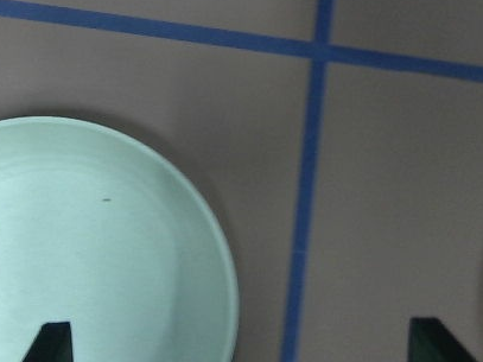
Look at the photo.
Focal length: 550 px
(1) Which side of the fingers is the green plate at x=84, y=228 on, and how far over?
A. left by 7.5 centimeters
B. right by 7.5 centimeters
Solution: A. left by 7.5 centimeters
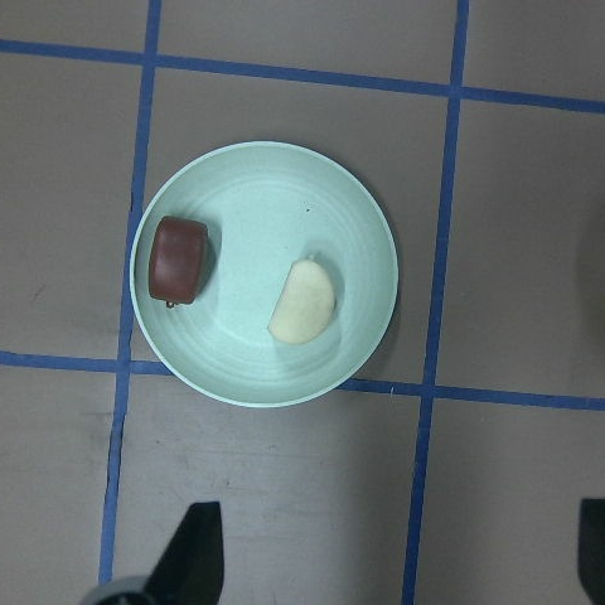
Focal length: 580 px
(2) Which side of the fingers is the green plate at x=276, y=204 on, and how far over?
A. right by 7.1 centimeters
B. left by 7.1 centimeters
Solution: B. left by 7.1 centimeters
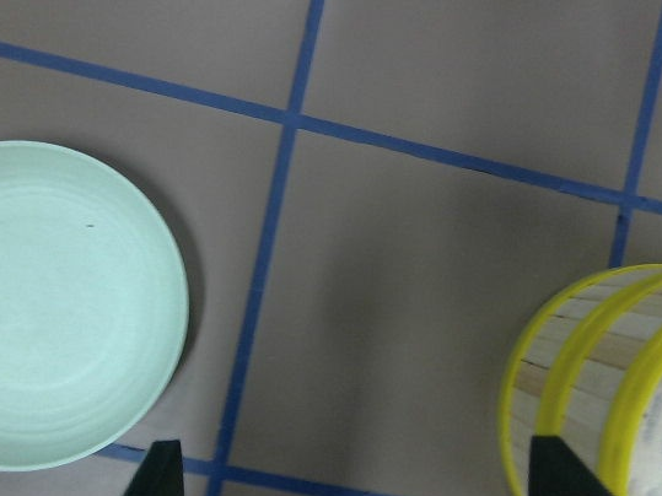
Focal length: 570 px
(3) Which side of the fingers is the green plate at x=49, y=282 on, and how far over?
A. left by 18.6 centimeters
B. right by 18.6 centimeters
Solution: A. left by 18.6 centimeters
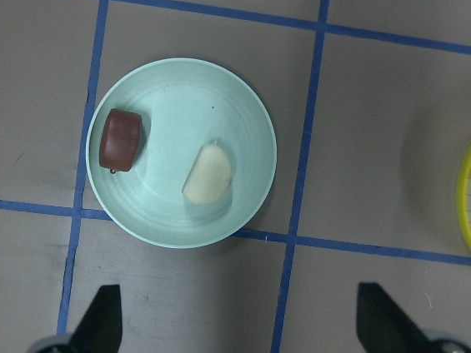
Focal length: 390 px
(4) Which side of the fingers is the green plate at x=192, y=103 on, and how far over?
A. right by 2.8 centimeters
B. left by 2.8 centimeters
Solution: B. left by 2.8 centimeters
